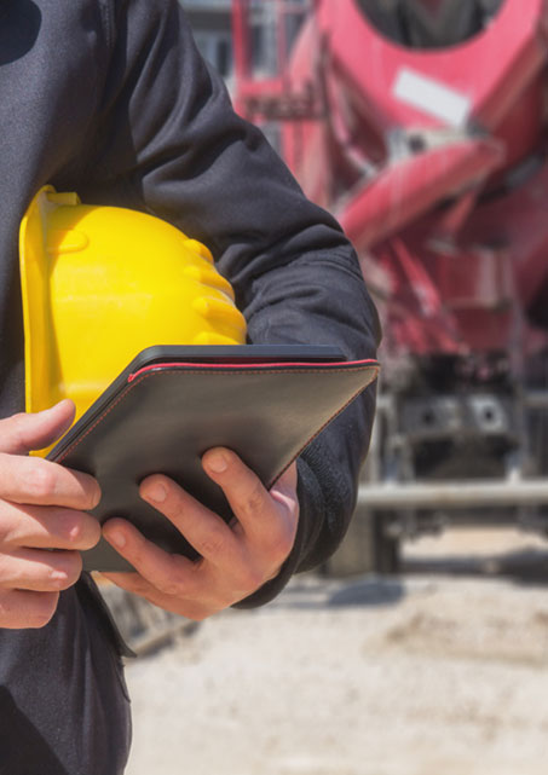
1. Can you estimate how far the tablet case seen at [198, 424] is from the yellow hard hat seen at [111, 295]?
0.2 meters
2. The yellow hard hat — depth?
1.3 meters
